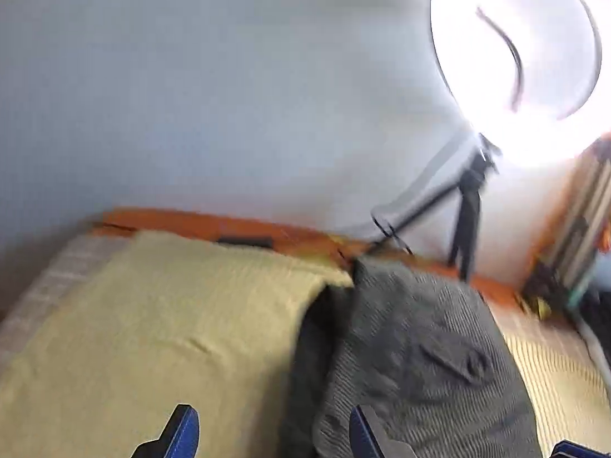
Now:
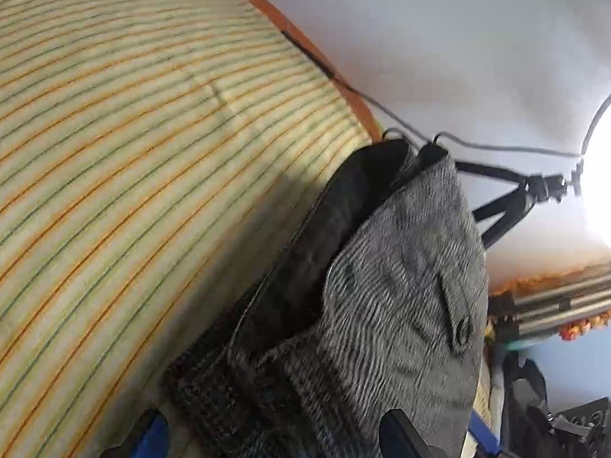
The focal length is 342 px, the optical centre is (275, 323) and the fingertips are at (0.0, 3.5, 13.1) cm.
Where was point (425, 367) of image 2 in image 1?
[448, 423]
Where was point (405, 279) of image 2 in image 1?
[389, 380]
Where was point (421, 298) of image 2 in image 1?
[414, 380]
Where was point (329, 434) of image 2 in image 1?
out of view
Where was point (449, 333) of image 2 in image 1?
[461, 378]
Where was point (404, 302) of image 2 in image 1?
[398, 396]
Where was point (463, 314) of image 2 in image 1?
[467, 353]
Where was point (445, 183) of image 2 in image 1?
[377, 286]
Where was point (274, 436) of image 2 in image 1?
out of view
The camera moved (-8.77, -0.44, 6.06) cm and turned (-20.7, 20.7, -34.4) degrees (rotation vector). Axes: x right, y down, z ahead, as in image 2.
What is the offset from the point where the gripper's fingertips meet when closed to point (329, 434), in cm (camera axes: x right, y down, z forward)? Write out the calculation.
Match in image 1: out of view, so can't triangulate
Estimated depth ≈ 11.2 cm
Right of the camera ≈ 1.9 cm
Down from the camera ≈ 3.8 cm
From the fingertips = (right, down, depth) − fingertips = (1.9, 3.8, 11.2) − (0.0, 3.5, 13.1) = (1.9, 0.3, -1.9) cm
Between the fingers? yes
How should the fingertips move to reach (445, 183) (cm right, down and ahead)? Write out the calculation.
Match in image 1: (377, 286)
Lens distortion: too large to triangulate
Estimated depth ≈ 17.3 cm
Right of the camera ≈ 10.1 cm
Down from the camera ≈ -8.3 cm
From the fingertips = (right, down, depth) − fingertips = (10.1, -8.3, 17.3) − (0.0, 3.5, 13.1) = (10.1, -11.8, 4.2) cm
Between the fingers? no
